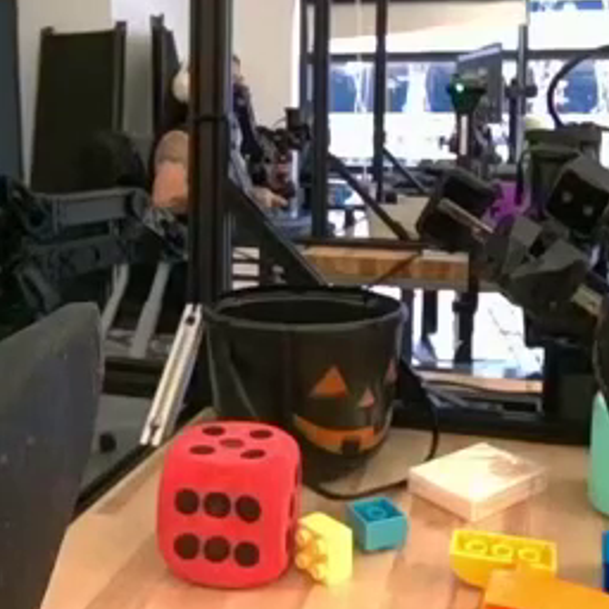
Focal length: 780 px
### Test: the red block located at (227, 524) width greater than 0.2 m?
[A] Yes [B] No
B

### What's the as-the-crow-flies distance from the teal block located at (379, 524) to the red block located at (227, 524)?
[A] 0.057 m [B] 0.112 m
B

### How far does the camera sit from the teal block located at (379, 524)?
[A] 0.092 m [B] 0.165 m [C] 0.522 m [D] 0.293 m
C

